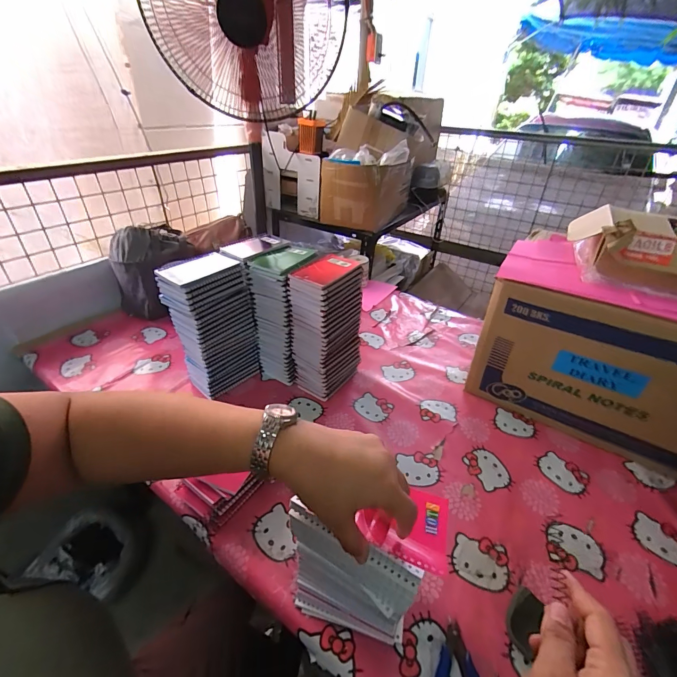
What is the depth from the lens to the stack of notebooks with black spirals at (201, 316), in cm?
73.6
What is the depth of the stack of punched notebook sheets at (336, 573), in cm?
38.1
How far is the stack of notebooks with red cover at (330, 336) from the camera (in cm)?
74.7
